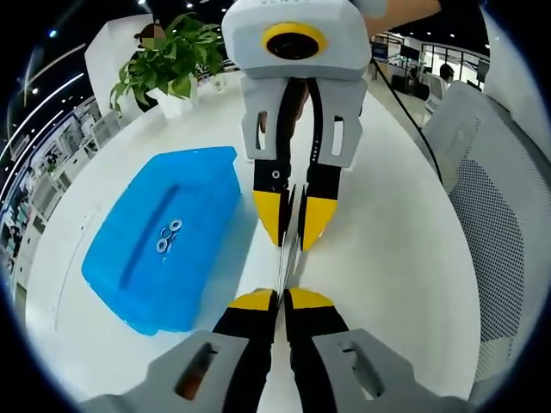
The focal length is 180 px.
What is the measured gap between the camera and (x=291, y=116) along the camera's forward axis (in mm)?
115

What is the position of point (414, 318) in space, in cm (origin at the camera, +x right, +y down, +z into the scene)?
(10.3, 8.5, 8.9)

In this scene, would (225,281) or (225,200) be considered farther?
(225,200)

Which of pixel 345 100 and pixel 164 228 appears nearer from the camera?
pixel 345 100

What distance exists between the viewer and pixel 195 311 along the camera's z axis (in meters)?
0.11

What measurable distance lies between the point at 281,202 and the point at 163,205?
0.523ft

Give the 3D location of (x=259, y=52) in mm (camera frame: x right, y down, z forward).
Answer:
(-10, -77, 67)

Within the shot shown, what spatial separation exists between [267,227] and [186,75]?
491 mm

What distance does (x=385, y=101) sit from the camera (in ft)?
9.94

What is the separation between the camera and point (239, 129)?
310mm

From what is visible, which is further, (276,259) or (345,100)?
(276,259)

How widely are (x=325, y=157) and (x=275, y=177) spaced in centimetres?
3.5

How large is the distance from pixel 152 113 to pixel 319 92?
0.98 meters

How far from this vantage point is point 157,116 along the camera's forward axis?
0.56 meters

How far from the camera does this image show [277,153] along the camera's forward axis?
0.12 metres

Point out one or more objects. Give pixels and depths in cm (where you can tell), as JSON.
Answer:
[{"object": "tweezers", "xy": [286, 262], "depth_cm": 13.8}, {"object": "container", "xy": [199, 181], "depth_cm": 19.8}, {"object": "mesh chair", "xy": [491, 233]}]

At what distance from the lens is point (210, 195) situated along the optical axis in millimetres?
135

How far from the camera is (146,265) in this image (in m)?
0.14
